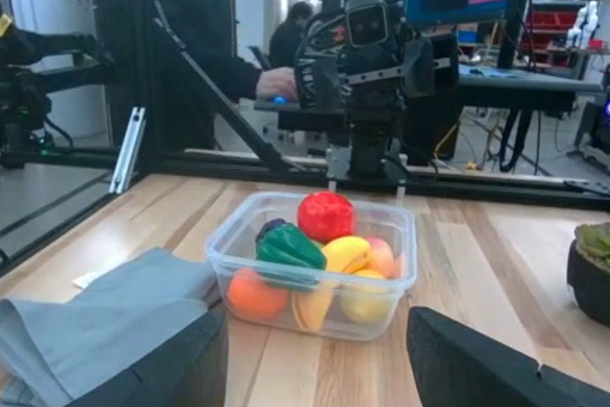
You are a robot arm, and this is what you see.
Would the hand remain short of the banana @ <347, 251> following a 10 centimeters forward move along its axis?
Yes

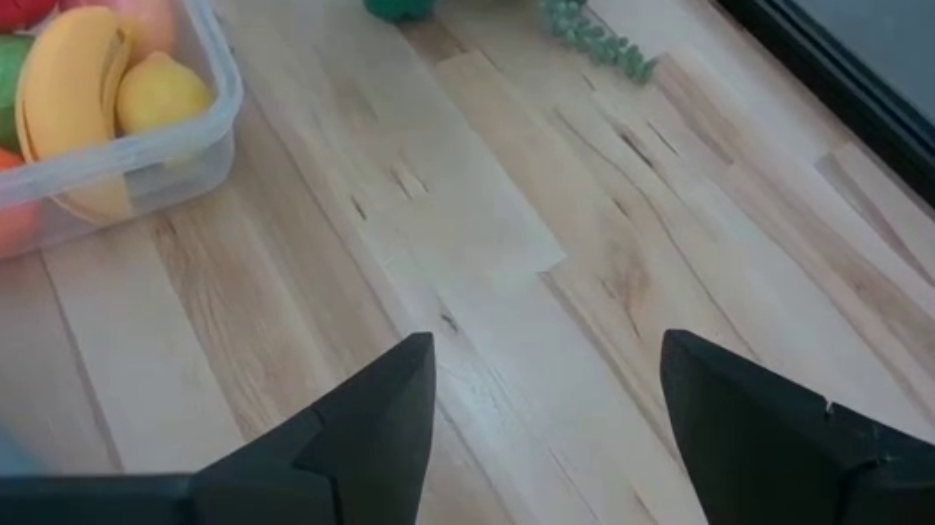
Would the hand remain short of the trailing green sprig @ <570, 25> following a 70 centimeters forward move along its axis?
No

